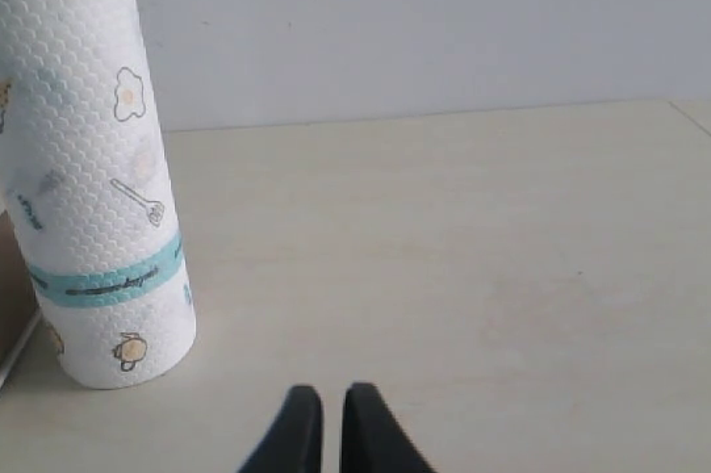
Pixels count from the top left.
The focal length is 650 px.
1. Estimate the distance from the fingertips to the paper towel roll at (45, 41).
22.7 cm
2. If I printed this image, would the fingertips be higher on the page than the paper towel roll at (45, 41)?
no
